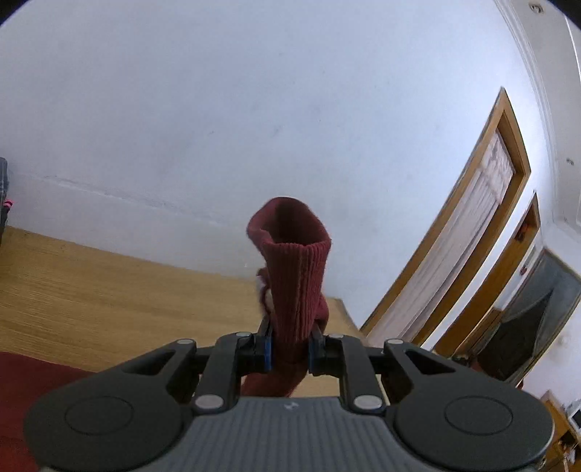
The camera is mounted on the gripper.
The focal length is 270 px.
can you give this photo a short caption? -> a black gripper holds up a piece of maroon fabric in a white-walled room.
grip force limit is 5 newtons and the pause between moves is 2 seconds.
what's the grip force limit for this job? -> the grip force limit is 5 newtons.
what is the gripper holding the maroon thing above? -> a wooden surface
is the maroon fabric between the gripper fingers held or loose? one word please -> held
The white wall seen at <254, 108> and the spot at pixel <161, 354>: which one is nearer to the camera? -> The spot at pixel <161, 354>
